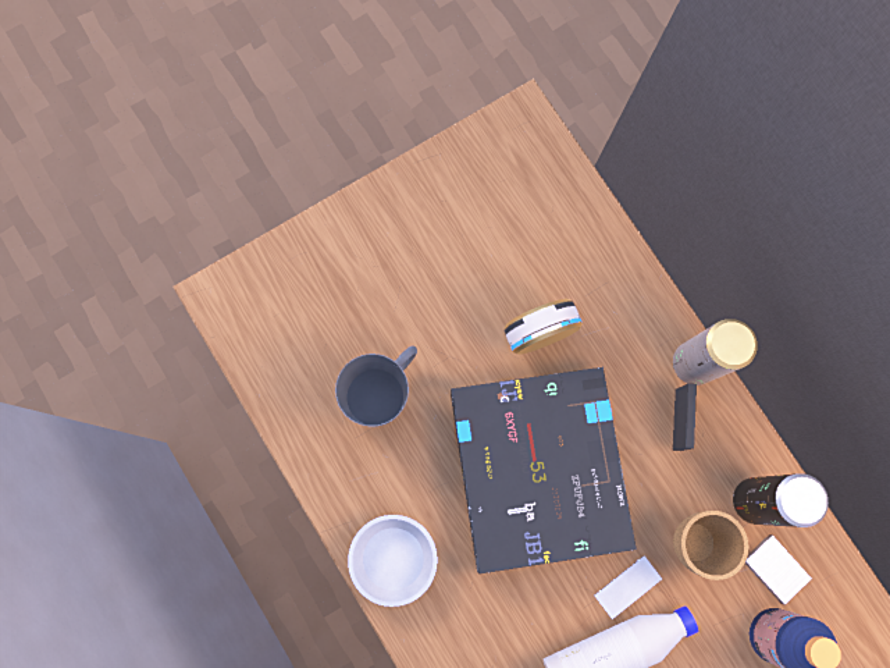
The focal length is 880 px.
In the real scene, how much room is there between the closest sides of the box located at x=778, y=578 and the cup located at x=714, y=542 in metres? 0.030
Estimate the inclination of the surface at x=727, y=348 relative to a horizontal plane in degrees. 0
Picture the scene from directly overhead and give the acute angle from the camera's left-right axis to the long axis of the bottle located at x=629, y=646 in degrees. 23
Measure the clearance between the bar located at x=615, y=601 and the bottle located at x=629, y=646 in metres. 0.011
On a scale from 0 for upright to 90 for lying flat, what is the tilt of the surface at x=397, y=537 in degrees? 90
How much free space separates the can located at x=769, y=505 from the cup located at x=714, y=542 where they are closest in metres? 0.024
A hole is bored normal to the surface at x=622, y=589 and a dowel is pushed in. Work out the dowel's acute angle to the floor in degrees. 90
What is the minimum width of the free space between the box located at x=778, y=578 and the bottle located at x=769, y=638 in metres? 0.005
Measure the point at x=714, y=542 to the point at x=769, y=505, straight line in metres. 0.113
